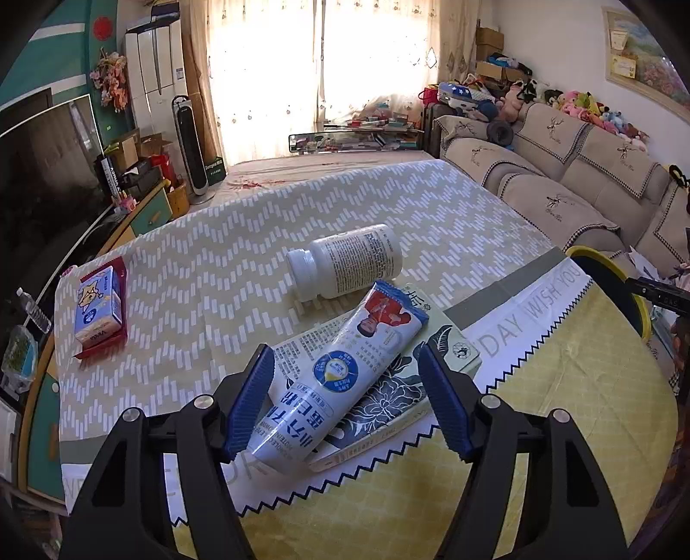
Camera distance of the spot at (419, 94) (centimetres)? -> 210.1 centimeters
Hey, which is nearer the camera, the spot at (526, 178) or the spot at (171, 173)? -> the spot at (526, 178)
How far into the scene is the spot at (545, 338), counting from the camera (centimetres)? -> 17.4 centimeters
Report the depth value at the spot at (248, 131). I need it in centimetres. -> 219.9 centimeters
